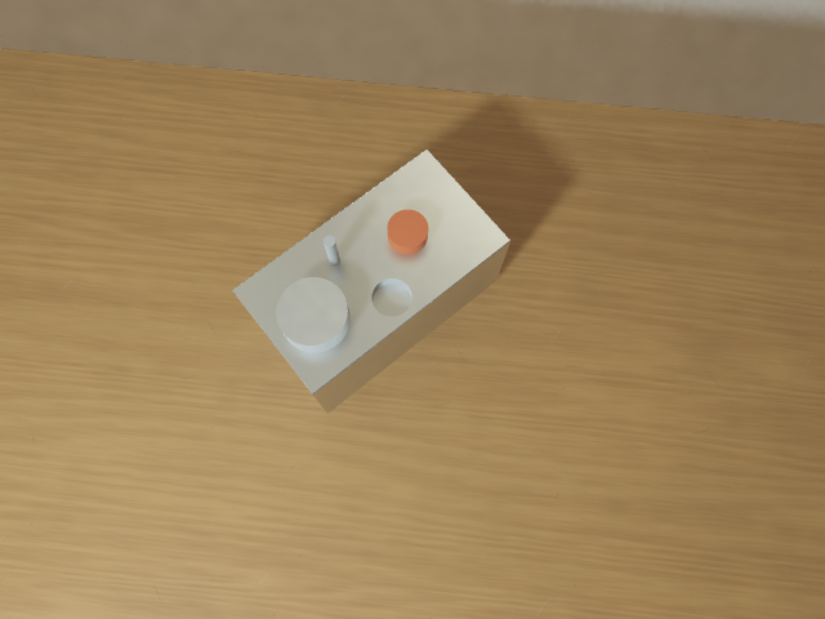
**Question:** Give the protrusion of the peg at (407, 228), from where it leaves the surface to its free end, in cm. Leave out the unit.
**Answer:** 1.1

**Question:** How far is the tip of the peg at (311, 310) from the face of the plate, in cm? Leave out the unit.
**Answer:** 1.7

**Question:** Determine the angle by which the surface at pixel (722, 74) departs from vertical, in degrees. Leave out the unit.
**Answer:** 0

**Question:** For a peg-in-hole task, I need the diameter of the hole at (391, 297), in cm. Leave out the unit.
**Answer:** 2.4

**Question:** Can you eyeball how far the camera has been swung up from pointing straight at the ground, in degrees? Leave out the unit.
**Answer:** 17

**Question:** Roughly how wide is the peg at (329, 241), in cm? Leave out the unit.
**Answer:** 0.7

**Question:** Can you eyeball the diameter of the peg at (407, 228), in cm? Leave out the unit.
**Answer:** 2.5

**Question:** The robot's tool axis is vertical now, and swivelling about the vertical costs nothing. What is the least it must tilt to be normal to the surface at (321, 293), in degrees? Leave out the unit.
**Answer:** 0

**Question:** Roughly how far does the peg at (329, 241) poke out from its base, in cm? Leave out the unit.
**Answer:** 3.1

